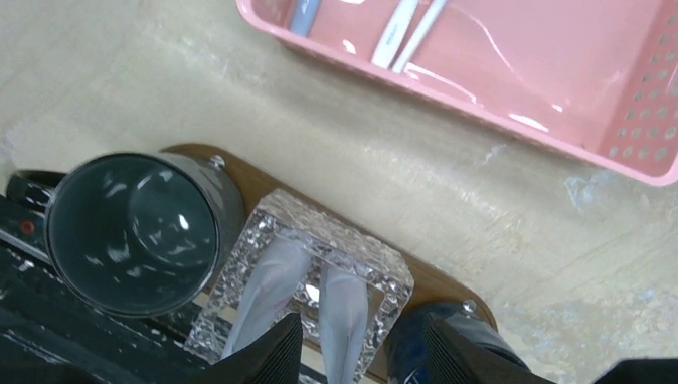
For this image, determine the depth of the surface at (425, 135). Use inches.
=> 13.5 inches from the camera.
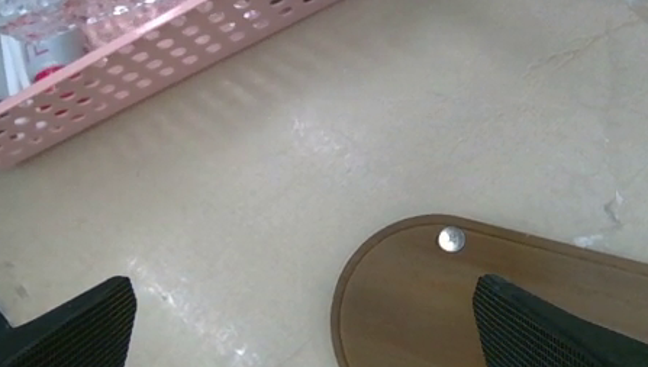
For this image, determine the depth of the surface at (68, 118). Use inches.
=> 13.8 inches from the camera.
